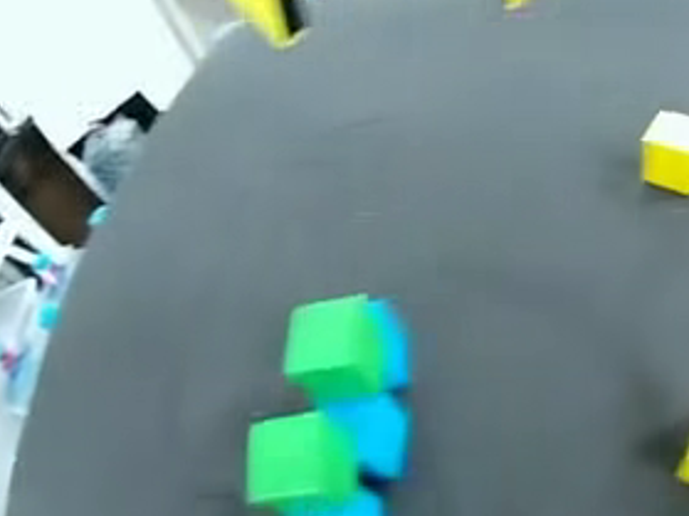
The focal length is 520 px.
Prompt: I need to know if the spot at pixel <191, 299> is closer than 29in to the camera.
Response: Yes.

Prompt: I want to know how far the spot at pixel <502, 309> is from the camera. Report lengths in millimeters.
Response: 237mm.

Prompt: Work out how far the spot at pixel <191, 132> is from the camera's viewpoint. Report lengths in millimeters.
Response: 533mm.

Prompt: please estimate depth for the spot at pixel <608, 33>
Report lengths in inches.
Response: 13.8in.

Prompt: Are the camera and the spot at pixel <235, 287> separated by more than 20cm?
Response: Yes.

